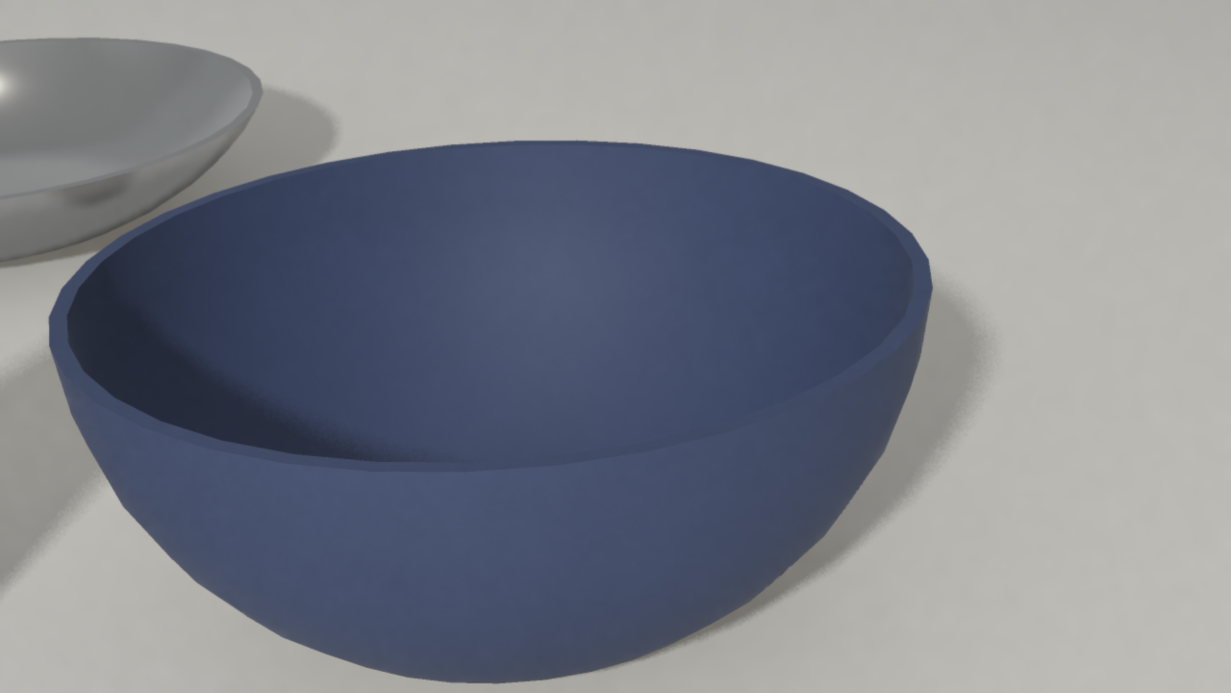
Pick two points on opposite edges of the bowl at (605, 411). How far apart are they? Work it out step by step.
Physical span ≈ 13.2 cm
Endpoints: (70, 411), (899, 411)
Apparent span = 899 − 70 = 829 px
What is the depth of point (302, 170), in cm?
40.9
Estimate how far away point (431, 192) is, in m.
0.419
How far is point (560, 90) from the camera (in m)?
0.671
